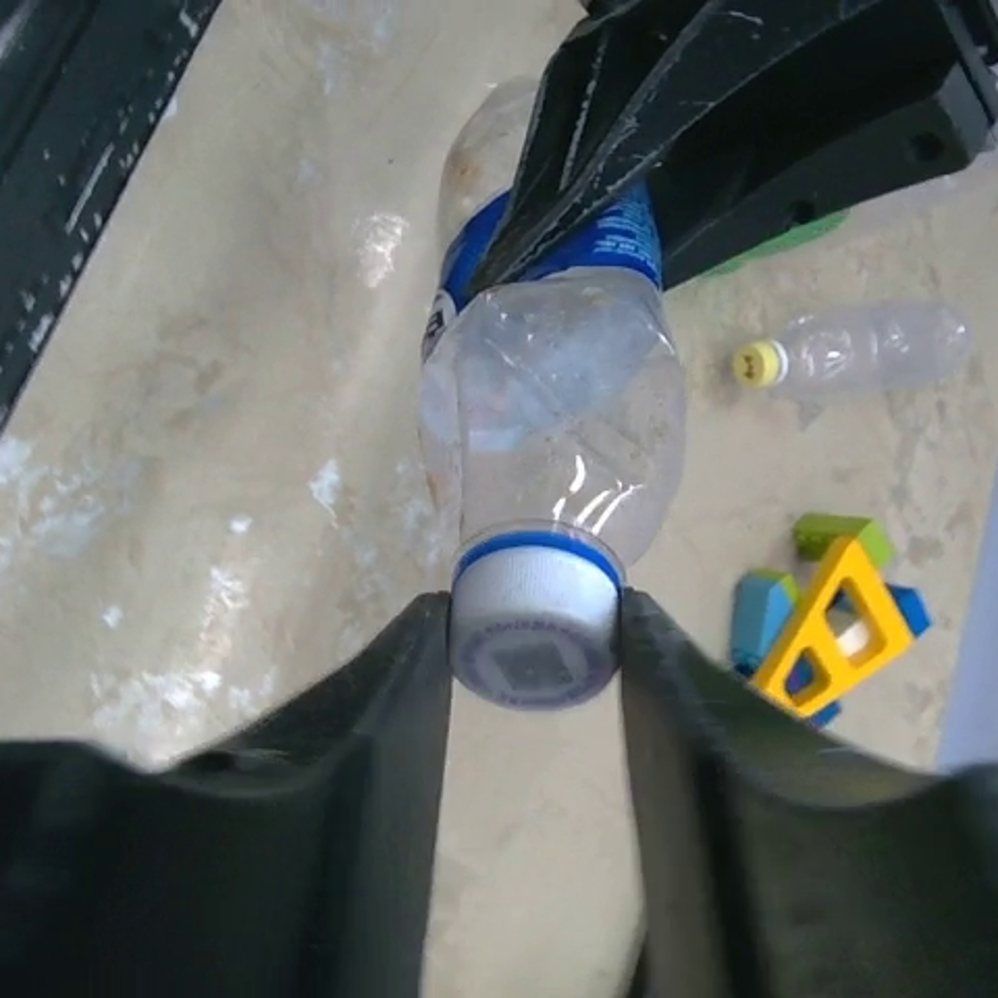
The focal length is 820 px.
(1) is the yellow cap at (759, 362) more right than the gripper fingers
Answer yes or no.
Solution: yes
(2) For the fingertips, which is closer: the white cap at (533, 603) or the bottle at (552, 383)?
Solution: the white cap
